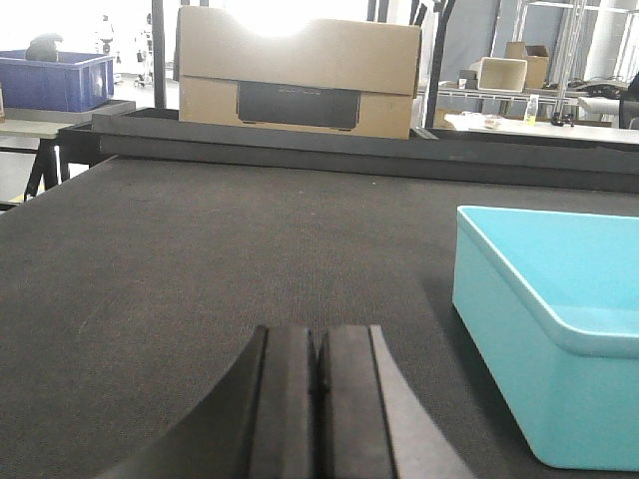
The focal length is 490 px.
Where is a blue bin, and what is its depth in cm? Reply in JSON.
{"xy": [76, 84], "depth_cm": 133.0}
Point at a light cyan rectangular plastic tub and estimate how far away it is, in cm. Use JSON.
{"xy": [540, 328], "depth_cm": 29.0}
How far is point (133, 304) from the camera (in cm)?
43.4
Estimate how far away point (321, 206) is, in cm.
74.5
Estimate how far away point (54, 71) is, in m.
1.298
